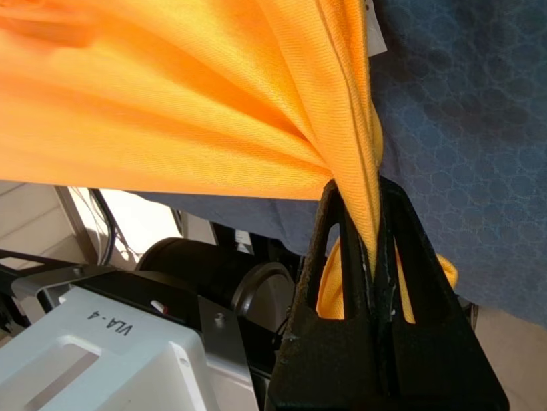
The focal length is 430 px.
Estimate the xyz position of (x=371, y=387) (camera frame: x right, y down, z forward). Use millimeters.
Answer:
(17, 31, 72)

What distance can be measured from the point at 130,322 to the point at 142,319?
1.2 centimetres

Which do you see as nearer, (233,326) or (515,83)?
(515,83)

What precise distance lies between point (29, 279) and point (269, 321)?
29.1 centimetres

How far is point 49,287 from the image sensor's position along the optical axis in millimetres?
532

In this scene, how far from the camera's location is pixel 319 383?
0.241ft

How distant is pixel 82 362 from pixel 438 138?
1.450 feet

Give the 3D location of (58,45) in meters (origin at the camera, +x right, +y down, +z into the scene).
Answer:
(-0.085, -0.064, 0.181)

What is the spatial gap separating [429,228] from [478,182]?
0.103 feet

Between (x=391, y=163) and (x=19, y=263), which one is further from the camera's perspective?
(x=19, y=263)

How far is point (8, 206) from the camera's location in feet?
4.972

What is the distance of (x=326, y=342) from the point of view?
80 mm

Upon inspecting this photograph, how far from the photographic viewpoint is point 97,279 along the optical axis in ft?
1.752

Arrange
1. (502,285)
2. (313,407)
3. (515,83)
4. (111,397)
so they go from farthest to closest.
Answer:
(111,397) → (502,285) → (515,83) → (313,407)

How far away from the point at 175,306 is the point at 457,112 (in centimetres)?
39.6

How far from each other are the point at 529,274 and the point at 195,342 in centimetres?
33.5

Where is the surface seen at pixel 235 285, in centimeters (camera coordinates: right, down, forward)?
(-4.1, 9.1, 50.4)

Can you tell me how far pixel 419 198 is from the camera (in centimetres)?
15.4

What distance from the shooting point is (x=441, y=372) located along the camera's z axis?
0.236 ft

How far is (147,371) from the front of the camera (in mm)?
397

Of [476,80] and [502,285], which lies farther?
[502,285]

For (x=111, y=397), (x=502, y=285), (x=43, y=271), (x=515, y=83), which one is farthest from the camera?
(x=43, y=271)

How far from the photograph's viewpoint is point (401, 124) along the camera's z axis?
0.141 metres
